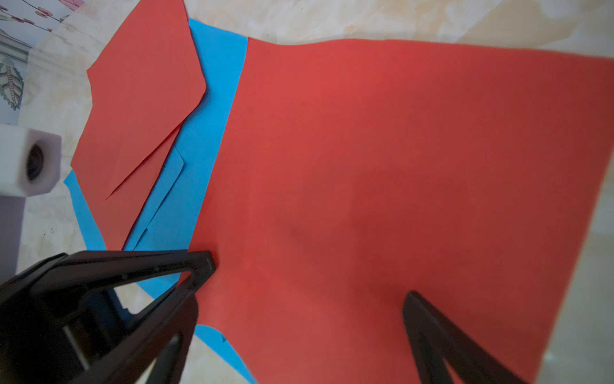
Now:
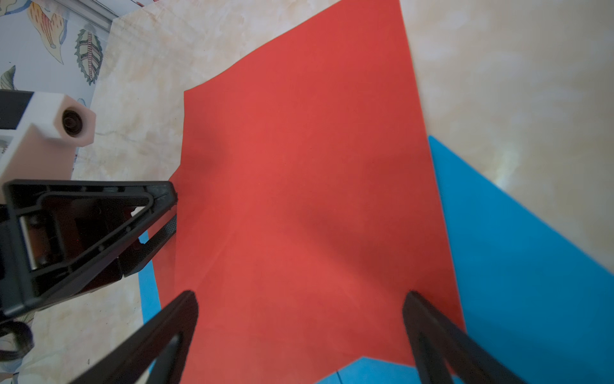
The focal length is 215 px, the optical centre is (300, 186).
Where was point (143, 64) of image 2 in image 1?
[54, 73]
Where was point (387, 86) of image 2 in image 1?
[174, 12]
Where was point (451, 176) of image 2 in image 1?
[196, 36]
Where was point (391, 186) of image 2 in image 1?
[179, 54]
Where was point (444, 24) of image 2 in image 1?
out of view
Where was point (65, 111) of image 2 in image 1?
moved
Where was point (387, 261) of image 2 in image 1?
[180, 86]
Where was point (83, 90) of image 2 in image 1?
[5, 117]
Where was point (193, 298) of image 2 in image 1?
on the gripper
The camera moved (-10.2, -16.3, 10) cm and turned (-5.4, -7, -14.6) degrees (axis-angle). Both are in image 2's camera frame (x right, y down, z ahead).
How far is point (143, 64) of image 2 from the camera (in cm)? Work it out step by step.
Same point in image 1: (54, 73)
Lens distortion: small, but non-square pixels can throw off triangulation
Depth by eye ≈ 30.8 cm
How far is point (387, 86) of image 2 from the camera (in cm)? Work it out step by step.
Same point in image 1: (174, 12)
Lens distortion: small, but non-square pixels can throw off triangulation
Depth by eye ≈ 11.5 cm
